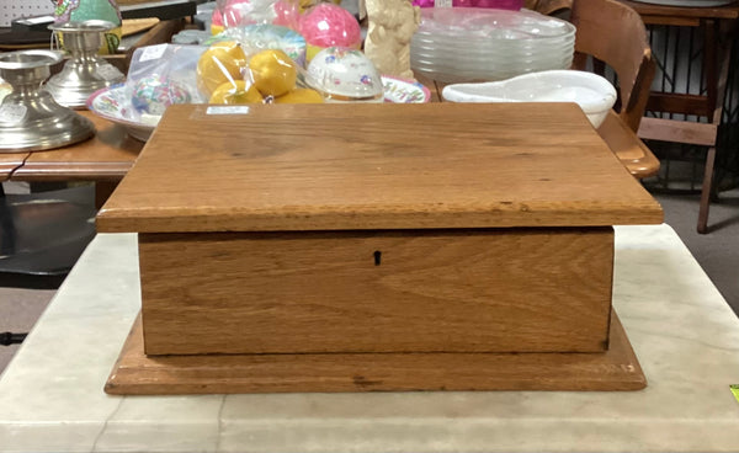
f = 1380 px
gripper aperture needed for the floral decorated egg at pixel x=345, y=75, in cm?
Approx. 8.8 centimetres.
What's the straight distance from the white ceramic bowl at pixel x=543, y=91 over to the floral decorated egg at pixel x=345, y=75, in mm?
Approx. 253 millimetres.
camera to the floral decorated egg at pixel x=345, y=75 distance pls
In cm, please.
Approx. 159.2 centimetres.
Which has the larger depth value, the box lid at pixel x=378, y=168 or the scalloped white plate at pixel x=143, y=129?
The scalloped white plate.
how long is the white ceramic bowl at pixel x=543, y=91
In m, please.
Approx. 0.205 metres.
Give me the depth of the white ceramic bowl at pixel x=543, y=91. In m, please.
Approx. 1.674 metres.
